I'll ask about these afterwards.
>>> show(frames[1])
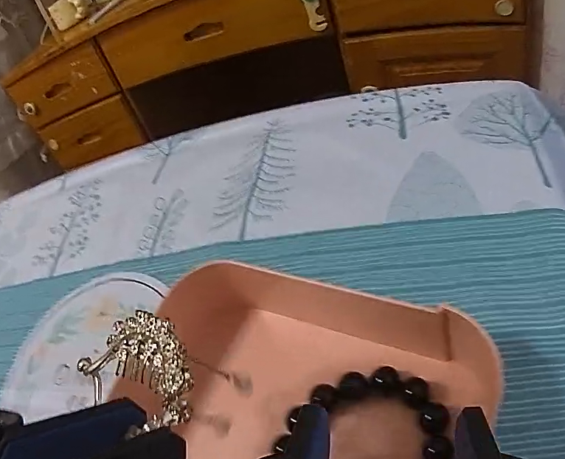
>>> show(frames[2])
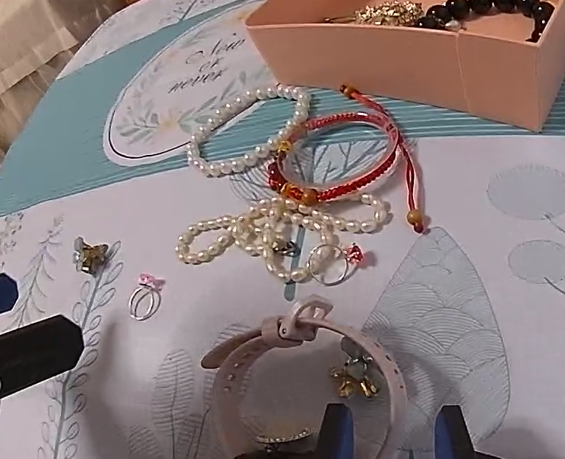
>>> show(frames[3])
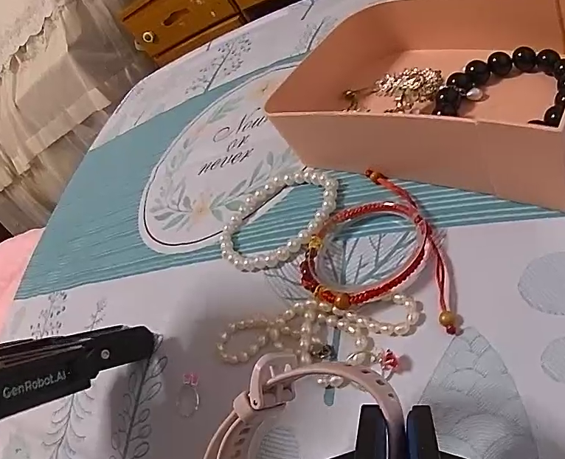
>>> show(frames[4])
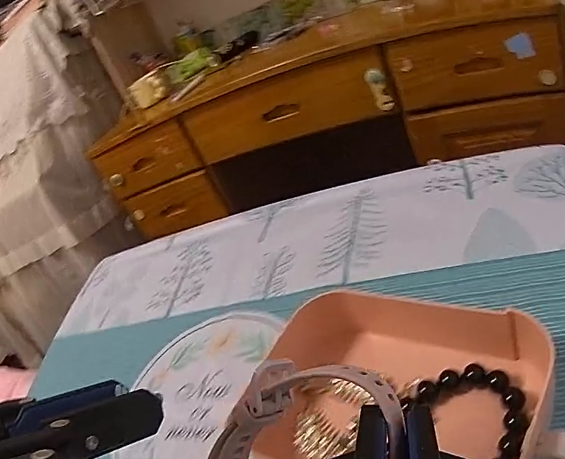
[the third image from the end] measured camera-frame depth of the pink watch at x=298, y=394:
0.161 m
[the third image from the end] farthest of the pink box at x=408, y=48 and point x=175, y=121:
Point x=175, y=121
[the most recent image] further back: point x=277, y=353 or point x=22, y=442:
Point x=277, y=353
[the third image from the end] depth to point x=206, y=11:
0.435 m
